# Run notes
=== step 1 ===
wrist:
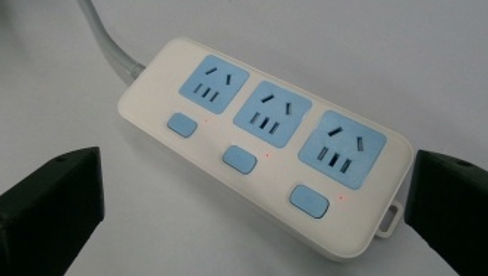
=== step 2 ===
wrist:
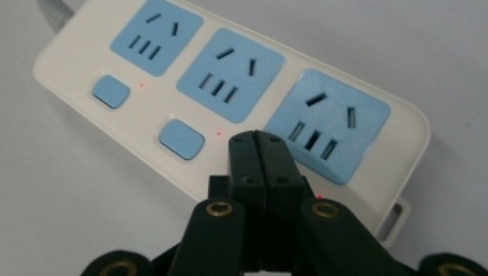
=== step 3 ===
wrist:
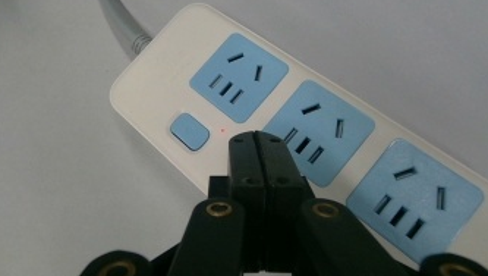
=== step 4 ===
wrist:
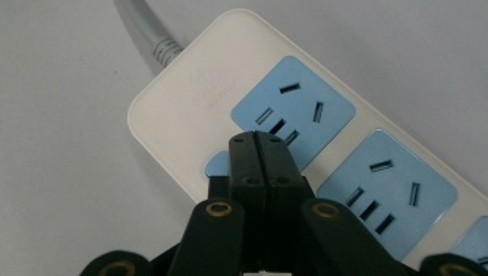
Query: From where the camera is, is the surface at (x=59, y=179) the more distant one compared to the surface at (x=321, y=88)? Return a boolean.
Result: true
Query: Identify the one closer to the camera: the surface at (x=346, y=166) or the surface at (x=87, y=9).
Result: surface at (x=346, y=166)
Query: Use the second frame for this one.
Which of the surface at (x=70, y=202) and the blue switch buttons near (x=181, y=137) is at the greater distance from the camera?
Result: surface at (x=70, y=202)
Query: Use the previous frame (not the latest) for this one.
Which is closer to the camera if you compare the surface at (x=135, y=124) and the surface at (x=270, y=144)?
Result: surface at (x=270, y=144)
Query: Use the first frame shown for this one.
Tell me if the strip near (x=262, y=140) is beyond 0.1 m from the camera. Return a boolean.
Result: true
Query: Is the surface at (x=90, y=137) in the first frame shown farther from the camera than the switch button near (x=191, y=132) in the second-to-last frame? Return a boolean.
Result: true
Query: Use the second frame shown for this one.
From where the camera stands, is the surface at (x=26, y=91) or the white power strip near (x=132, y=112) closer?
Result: white power strip near (x=132, y=112)
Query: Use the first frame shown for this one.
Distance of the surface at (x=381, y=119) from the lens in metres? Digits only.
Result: 0.201
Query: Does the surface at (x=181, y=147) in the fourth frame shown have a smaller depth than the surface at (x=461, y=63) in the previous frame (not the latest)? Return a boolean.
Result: true
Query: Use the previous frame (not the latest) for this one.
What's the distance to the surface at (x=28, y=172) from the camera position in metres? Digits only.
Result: 0.181
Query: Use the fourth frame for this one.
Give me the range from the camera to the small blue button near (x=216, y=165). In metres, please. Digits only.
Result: 0.117
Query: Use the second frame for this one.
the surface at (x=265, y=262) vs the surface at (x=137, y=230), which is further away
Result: surface at (x=137, y=230)
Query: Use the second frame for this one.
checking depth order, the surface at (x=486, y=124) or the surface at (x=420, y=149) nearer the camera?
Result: surface at (x=420, y=149)
